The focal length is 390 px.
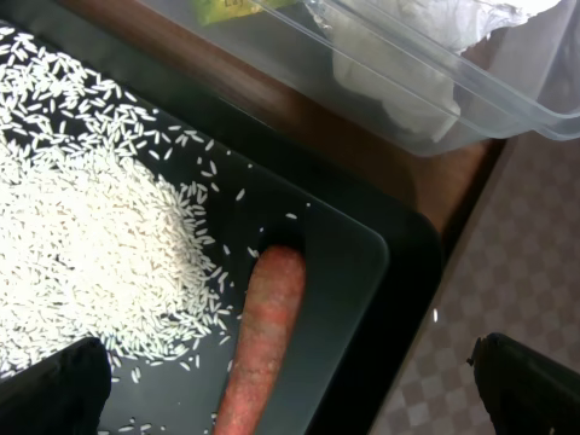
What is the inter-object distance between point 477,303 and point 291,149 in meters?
0.147

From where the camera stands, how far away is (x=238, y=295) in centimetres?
20.7

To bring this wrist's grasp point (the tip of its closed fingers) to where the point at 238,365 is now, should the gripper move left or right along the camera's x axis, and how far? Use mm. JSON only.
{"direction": "left", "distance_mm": 24}

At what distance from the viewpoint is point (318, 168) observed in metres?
0.196

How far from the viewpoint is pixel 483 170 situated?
0.243 metres

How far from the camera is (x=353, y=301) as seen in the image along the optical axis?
8.65 inches

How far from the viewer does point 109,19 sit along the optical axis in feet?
0.679

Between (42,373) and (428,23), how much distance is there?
0.622 ft

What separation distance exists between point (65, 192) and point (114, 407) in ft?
0.359

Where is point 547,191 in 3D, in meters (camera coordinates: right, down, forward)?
(0.166, -0.017, 0.250)

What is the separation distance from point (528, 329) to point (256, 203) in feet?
0.604

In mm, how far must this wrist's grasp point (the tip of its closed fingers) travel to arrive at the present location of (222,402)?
116

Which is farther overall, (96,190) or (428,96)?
(96,190)

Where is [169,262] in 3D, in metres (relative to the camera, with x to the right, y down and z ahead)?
(-0.062, 0.023, 0.201)

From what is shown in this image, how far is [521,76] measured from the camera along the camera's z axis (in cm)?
19.9

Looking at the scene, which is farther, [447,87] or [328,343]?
[328,343]

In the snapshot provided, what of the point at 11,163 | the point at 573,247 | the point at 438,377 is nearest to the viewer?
the point at 11,163

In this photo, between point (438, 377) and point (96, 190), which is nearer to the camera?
point (96, 190)

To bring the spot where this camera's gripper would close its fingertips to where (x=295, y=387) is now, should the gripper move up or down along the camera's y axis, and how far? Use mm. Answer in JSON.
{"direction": "down", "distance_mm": 58}

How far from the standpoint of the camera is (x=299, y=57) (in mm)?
197

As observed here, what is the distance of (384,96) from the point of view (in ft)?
0.622

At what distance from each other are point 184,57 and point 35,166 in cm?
9.4

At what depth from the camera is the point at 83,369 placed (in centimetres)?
8.6

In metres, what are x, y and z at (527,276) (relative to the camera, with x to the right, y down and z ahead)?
(0.148, 0.037, 0.243)

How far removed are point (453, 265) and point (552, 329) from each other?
79 mm

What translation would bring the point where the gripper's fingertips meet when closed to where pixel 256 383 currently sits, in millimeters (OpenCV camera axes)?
(-15, 44, 89)

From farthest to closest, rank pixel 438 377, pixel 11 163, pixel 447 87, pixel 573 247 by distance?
pixel 573 247, pixel 438 377, pixel 11 163, pixel 447 87
